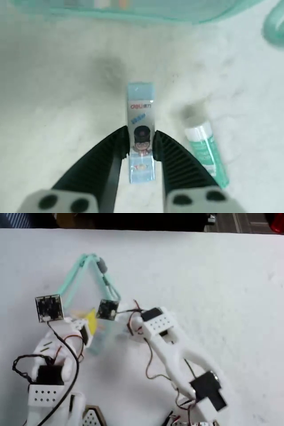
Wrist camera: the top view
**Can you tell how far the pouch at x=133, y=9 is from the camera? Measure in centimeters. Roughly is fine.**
14

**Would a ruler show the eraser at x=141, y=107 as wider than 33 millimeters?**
no

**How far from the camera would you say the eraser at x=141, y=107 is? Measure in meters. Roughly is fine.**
0.13

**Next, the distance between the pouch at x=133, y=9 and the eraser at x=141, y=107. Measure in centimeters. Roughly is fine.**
7

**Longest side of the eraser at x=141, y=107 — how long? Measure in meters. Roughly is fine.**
0.07

